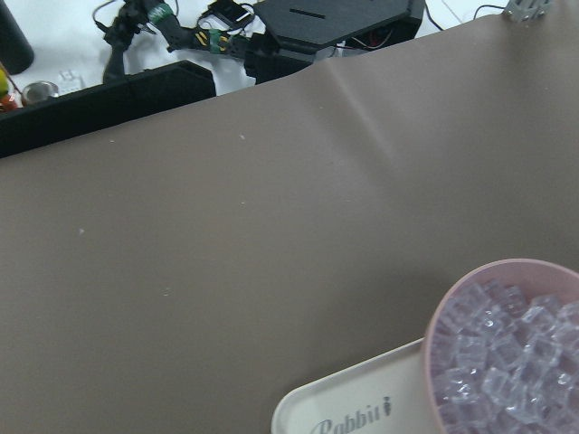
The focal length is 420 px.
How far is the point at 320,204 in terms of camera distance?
0.50 meters

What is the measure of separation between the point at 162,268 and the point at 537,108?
1.782 feet

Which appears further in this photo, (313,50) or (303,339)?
(313,50)

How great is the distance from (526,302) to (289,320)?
0.23 metres

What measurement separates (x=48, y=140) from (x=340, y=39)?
1.351 ft

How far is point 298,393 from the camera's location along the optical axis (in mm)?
398

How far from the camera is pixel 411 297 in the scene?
1.488 feet

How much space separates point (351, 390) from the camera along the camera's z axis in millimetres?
405

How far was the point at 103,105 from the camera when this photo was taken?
0.51 m

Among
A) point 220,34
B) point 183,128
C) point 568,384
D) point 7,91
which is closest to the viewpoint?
point 568,384

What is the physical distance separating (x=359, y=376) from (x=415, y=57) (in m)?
0.46

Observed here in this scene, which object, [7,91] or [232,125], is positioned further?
[7,91]

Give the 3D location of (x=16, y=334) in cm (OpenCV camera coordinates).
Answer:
(-26.9, 11.3, 41.2)

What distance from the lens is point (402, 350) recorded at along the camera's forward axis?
0.42 m

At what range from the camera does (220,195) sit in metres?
0.49

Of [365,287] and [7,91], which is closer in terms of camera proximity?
[365,287]

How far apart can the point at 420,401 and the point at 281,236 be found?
219 millimetres

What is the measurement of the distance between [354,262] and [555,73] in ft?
1.45

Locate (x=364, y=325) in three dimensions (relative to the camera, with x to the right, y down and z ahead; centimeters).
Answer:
(7.7, 11.0, 43.7)

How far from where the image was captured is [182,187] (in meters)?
0.50

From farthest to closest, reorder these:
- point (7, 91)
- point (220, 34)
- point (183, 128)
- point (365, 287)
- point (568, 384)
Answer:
1. point (220, 34)
2. point (7, 91)
3. point (183, 128)
4. point (365, 287)
5. point (568, 384)

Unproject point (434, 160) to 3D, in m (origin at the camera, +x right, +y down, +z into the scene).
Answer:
(0.184, -0.075, 0.536)

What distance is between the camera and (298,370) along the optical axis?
41.3cm
